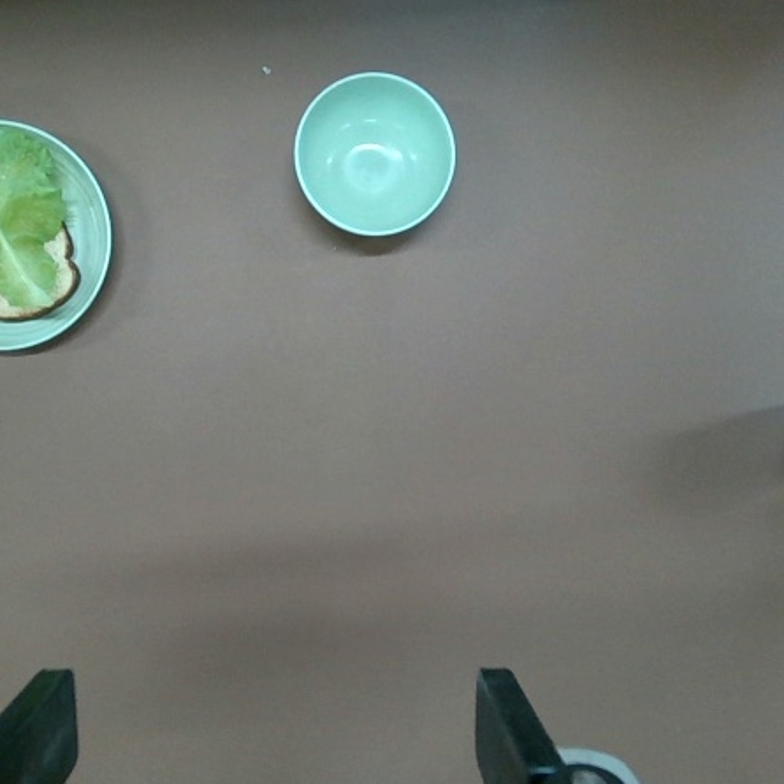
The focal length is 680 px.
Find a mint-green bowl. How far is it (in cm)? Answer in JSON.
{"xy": [375, 141], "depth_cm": 60.4}
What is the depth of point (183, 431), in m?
0.630
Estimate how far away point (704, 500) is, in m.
0.645
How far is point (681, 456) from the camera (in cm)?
64.1
